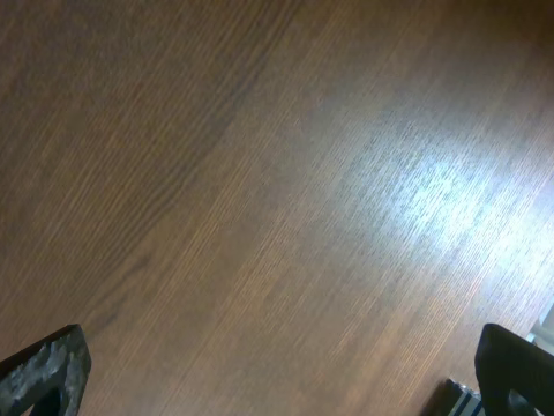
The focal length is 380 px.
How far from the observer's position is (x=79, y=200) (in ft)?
0.879

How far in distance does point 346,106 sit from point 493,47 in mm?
146

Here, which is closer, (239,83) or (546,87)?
(239,83)

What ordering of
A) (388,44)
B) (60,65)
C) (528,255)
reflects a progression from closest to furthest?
1. (60,65)
2. (388,44)
3. (528,255)

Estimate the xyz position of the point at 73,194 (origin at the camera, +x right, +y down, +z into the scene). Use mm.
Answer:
(-143, -9, 266)

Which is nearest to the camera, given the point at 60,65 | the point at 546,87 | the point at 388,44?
the point at 60,65

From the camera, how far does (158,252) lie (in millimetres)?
287

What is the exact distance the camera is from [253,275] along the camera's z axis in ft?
1.010

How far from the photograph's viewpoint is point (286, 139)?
293 millimetres

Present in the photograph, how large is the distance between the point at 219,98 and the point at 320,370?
0.250 meters

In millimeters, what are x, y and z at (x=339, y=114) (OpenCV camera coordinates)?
(51, -74, 299)

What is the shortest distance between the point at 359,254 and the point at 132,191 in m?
0.192

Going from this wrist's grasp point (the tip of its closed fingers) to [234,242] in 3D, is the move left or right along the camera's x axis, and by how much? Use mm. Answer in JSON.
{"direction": "left", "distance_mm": 35}

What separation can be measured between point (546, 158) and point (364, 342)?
24.8 centimetres

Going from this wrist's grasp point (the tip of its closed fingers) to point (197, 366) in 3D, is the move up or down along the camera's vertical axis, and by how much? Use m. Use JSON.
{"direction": "down", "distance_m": 0.097}

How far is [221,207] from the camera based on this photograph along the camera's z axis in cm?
29.2

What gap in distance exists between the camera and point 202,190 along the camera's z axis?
11.25 inches

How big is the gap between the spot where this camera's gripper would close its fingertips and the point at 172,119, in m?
0.217

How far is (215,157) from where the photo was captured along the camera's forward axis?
28.3cm

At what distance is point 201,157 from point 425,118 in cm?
19.0

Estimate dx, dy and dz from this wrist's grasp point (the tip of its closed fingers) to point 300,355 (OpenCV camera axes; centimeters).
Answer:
(1.9, 9.6, 23.7)

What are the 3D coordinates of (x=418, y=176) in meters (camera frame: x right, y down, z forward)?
(0.124, -0.028, 0.325)

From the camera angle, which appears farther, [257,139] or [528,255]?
[528,255]

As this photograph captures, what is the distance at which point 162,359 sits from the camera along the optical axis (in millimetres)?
303

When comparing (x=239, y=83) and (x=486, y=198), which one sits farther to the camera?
(x=486, y=198)

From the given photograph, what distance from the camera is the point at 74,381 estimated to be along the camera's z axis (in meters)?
0.089

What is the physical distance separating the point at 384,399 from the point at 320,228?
0.190 meters
